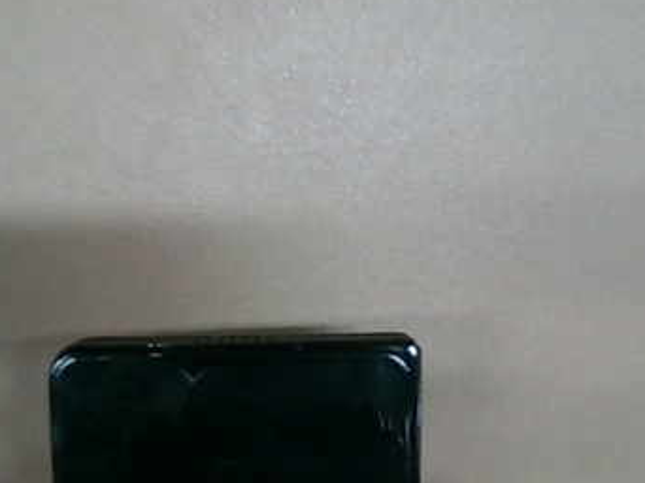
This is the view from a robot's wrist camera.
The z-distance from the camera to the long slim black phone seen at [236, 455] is 135 millimeters.
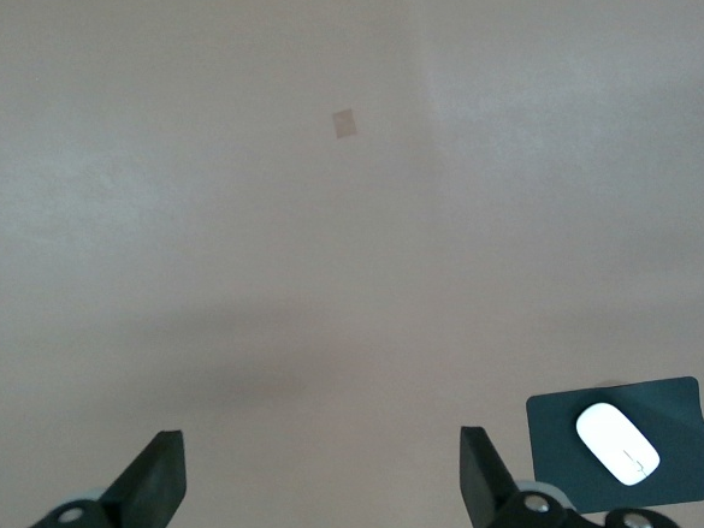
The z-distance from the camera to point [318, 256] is 557 millimeters.
